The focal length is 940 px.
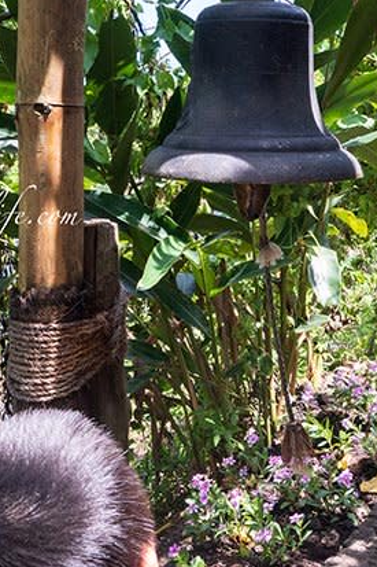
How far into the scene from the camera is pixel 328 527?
285 cm

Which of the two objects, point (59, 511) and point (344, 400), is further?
point (344, 400)

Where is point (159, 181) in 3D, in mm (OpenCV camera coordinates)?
(-92, -325, 3091)

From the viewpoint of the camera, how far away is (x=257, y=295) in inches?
132

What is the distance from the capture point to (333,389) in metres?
3.65

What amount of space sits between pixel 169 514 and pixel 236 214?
1.03 metres

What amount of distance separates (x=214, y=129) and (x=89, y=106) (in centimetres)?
118

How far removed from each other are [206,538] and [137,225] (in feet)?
3.21

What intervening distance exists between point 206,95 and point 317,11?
129 cm

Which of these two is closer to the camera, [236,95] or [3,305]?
[236,95]

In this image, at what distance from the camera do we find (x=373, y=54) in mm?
3221

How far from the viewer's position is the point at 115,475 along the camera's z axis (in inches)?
35.0

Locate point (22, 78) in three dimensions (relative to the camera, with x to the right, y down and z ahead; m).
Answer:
(-0.24, -0.30, 1.43)

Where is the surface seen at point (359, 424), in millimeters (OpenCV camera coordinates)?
(638, 524, 3450)

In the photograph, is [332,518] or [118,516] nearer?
[118,516]

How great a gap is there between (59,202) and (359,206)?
123 inches

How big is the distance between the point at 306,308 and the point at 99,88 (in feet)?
4.49

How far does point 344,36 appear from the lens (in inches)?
69.6

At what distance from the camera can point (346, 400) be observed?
352 cm

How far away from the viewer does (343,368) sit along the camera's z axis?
3833 mm

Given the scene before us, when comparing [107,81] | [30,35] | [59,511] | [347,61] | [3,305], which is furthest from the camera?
[3,305]

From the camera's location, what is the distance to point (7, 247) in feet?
9.27

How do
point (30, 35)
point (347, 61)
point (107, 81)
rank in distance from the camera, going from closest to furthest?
point (30, 35), point (347, 61), point (107, 81)
